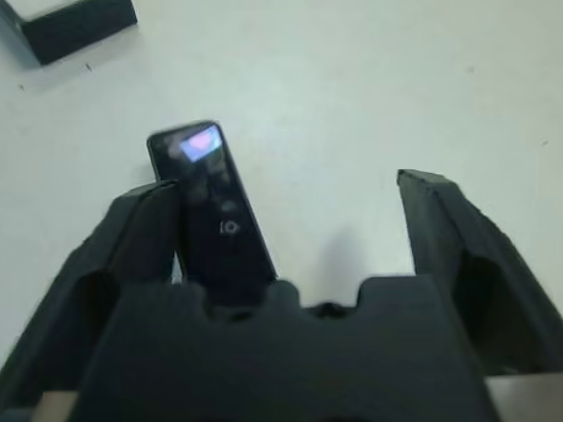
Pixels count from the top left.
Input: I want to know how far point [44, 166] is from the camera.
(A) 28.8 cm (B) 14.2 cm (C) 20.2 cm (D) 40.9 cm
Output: (B)
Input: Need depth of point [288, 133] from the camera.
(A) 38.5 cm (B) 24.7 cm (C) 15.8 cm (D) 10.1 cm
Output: (C)
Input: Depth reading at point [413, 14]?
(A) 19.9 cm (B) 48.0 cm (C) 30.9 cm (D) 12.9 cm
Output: (A)
